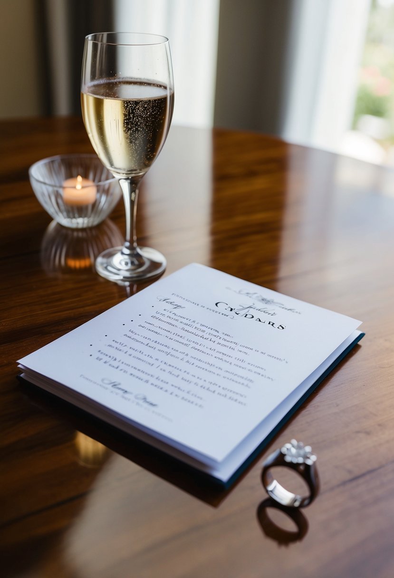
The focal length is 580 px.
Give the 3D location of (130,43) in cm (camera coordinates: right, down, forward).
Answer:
(-8, -28, 67)

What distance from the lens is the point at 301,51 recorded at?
218 cm

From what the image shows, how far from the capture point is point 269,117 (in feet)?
7.89

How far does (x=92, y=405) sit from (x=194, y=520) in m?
0.13

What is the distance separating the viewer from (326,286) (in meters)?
0.71

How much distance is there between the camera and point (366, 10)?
80.1 inches

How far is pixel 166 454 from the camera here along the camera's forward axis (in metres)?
0.45

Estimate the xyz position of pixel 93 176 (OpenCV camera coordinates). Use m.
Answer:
(-0.17, -0.19, 0.95)

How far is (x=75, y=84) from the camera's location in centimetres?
246

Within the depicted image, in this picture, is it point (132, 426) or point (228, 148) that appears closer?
point (132, 426)

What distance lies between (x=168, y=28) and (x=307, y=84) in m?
0.58

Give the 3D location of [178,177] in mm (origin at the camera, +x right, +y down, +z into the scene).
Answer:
(-33, -203, 1056)

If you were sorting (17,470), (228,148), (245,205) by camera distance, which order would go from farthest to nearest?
(228,148)
(245,205)
(17,470)

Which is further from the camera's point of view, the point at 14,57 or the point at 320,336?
the point at 14,57

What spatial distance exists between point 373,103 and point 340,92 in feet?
2.90

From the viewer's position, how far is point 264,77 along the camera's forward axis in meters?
2.40

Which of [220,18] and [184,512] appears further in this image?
[220,18]

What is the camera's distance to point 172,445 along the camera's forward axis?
441 millimetres

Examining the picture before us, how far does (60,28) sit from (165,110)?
1.88m

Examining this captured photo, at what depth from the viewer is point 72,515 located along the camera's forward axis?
16.0 inches

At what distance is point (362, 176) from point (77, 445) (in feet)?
2.62

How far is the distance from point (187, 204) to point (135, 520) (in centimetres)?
62

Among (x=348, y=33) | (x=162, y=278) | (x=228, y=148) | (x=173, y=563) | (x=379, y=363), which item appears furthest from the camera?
(x=348, y=33)
